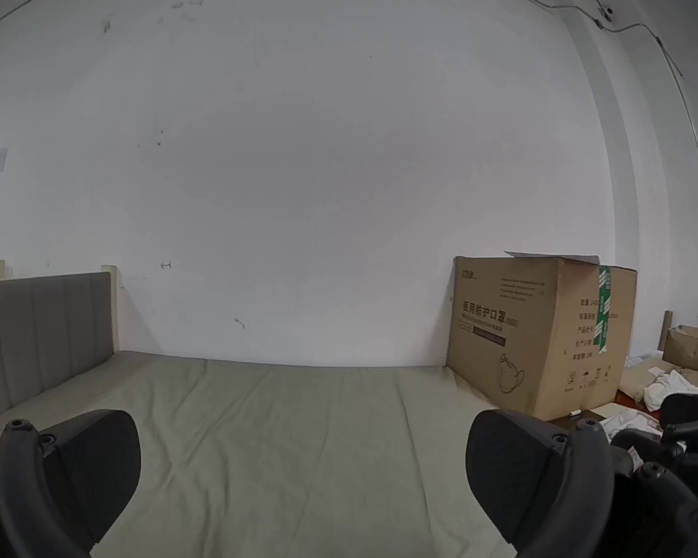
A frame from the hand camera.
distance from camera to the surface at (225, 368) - 102 cm
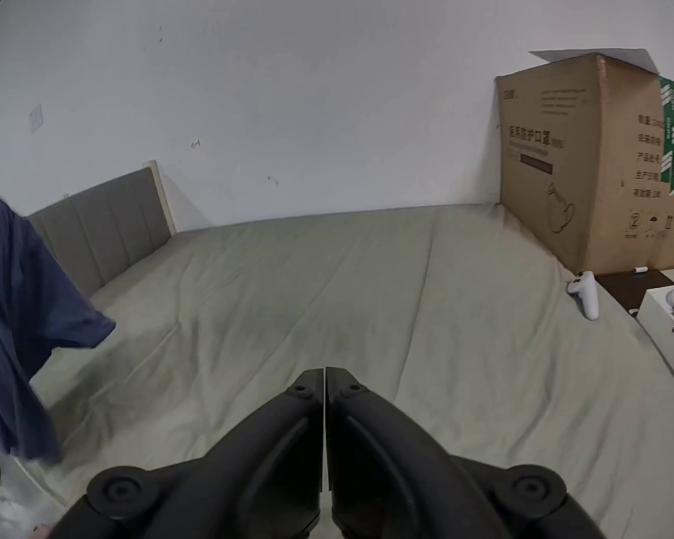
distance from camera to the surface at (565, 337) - 39 cm
